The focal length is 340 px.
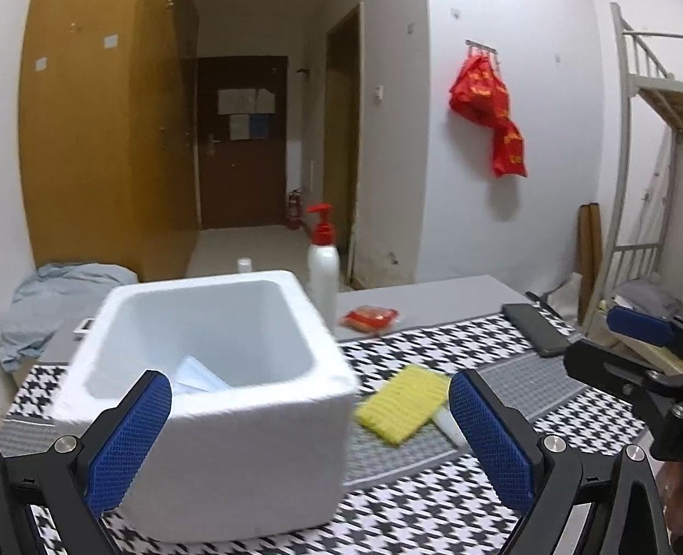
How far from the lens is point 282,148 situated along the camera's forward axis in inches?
143.54

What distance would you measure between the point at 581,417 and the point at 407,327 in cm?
31.5

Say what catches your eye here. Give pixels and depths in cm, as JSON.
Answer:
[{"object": "white foam box", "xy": [220, 440], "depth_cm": 15.2}, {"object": "pale flat packet", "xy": [196, 380], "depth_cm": 23.7}, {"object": "grey cloth", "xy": [51, 298], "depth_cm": 93.9}]

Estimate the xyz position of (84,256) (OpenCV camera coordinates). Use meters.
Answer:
(-1.135, -0.091, 1.174)

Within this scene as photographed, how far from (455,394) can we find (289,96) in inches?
156.83

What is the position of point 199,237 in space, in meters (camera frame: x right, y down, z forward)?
(-1.544, -0.437, 3.433)

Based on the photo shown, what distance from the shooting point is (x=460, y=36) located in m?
1.203

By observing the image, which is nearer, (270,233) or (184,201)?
(184,201)

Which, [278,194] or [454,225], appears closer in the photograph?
[454,225]

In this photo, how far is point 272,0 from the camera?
8.341 feet

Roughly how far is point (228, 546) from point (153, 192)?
1.746 m

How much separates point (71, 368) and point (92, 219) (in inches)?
53.42

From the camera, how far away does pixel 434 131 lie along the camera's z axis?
53.20 inches

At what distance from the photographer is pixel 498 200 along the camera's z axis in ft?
5.253

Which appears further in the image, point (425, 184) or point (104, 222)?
point (425, 184)

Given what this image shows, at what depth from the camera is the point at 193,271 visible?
8.418 feet

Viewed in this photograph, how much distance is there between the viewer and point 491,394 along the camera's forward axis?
0.299ft

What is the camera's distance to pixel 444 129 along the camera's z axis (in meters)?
1.363
